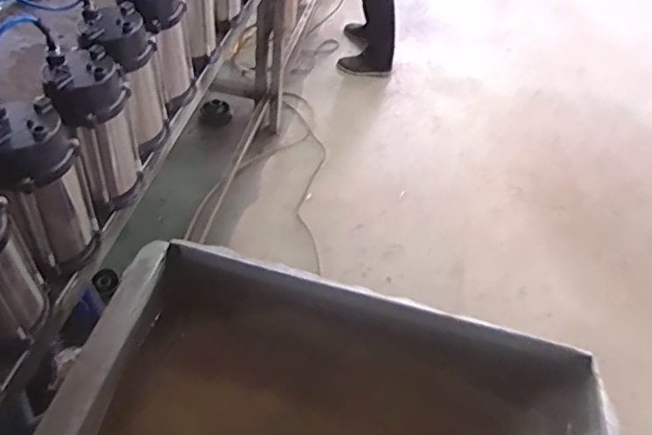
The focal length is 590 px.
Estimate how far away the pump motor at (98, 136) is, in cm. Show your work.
Endpoints: (54, 51), (123, 205)
Physical size ≈ 28.0 cm
Size in pixels = √((123 − 54)² + (205 − 51)²) = 169 px
Distance = focal length × physical size / size in pixels = 590 × 28.0 / 169 = 97.8 cm
